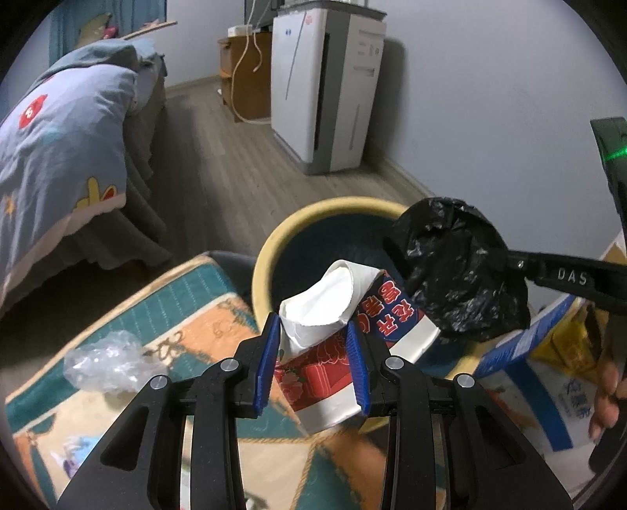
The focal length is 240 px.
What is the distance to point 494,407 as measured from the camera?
47 mm

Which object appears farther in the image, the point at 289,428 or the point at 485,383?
the point at 485,383

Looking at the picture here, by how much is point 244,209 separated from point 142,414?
0.670 m

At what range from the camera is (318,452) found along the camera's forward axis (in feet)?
0.508

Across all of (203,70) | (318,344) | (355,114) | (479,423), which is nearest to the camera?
(479,423)

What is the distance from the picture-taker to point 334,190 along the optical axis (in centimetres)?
76.0

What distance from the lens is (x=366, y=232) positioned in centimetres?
33.2

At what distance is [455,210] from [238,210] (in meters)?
0.602

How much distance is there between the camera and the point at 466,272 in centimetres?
17.1

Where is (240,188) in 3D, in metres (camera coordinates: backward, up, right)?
(-0.731, 0.230, -0.238)

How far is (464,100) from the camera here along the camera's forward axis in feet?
1.408

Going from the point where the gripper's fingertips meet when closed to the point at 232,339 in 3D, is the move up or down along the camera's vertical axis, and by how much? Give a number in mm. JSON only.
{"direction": "down", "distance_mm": 41}

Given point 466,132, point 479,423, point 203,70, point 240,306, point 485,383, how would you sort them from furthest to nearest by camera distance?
point 203,70 > point 466,132 > point 485,383 > point 240,306 > point 479,423

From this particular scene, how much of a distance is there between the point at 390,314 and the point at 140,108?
764 millimetres

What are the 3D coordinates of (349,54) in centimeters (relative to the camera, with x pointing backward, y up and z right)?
(-49.2, 57.6, 10.1)

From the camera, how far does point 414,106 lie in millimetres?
583

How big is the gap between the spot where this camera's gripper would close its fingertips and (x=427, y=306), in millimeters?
115

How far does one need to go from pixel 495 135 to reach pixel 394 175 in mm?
410

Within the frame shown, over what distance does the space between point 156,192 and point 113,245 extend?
1.476ft

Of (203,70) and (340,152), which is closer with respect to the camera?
(340,152)

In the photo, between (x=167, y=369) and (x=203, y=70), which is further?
(x=203, y=70)

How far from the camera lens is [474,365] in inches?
7.02

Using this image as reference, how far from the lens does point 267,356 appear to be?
82mm

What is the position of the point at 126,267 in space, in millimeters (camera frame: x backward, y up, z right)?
(-462, -20, -462)

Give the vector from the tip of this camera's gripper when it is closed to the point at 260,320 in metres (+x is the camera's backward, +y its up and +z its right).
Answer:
(-0.067, -0.017, -0.046)

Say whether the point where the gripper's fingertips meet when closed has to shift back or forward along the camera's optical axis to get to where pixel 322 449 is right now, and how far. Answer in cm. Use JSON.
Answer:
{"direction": "forward", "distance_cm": 2.6}

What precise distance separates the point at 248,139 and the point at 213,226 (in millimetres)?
566
